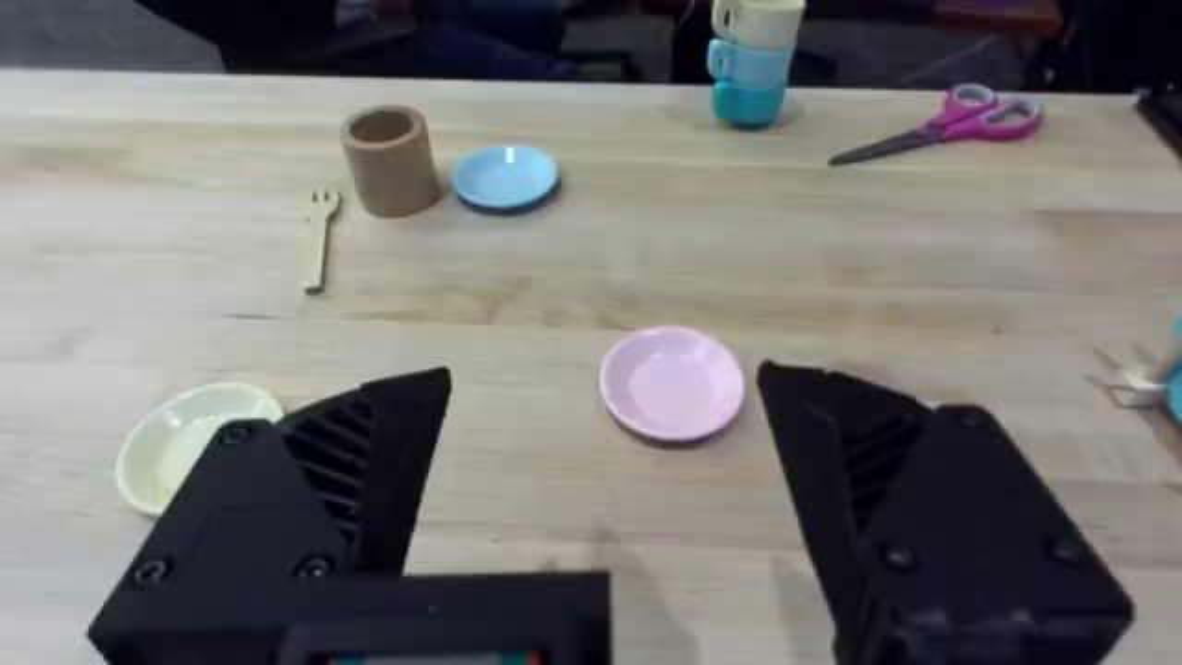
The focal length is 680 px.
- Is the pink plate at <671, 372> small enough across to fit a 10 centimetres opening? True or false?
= True
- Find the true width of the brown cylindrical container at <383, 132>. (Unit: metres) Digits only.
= 0.055
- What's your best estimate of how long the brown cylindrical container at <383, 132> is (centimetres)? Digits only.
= 7.8
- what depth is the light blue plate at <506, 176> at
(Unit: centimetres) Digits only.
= 51.7
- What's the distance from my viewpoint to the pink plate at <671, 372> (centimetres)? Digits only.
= 38.2
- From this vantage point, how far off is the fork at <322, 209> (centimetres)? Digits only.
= 49.4
